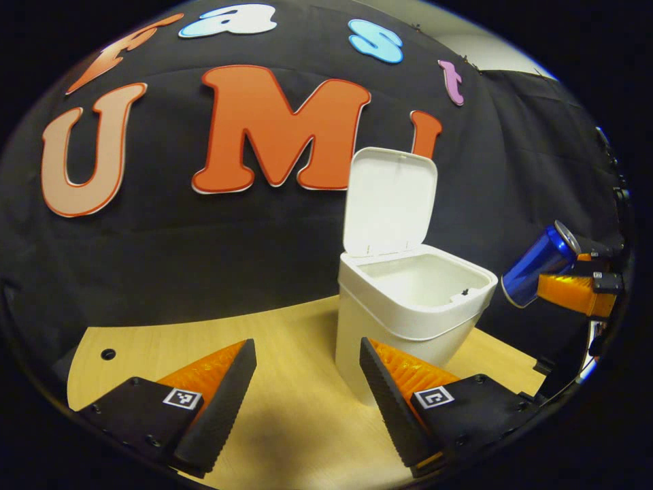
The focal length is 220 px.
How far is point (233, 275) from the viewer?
18.24 inches

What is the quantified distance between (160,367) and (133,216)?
14.73 inches

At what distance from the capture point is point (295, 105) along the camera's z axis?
1.204 feet

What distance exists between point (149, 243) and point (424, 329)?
1.606 ft

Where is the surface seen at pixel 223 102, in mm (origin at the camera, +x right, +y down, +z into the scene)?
(-185, -311, 294)

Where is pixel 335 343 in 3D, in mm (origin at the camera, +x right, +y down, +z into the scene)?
(25, 269, 478)

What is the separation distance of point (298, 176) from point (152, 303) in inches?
18.93

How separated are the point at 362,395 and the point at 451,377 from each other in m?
0.33

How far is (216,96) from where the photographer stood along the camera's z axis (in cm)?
28.1

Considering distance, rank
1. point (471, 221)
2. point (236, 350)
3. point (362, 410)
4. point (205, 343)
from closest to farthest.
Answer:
1. point (236, 350)
2. point (362, 410)
3. point (205, 343)
4. point (471, 221)

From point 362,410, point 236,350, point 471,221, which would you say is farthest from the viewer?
point 471,221

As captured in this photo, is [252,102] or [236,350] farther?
[252,102]

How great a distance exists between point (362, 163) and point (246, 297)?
1.414 feet

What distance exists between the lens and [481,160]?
0.71 metres

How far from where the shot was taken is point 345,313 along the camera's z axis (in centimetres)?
32.1

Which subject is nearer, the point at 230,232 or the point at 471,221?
the point at 230,232

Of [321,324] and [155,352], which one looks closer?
[155,352]

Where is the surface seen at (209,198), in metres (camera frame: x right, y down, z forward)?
(-0.226, -0.106, 0.372)

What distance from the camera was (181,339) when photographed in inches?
15.75

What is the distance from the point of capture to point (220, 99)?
0.942 feet

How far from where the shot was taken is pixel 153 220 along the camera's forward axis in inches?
12.80

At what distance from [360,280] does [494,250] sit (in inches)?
33.61

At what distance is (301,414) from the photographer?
0.27 metres
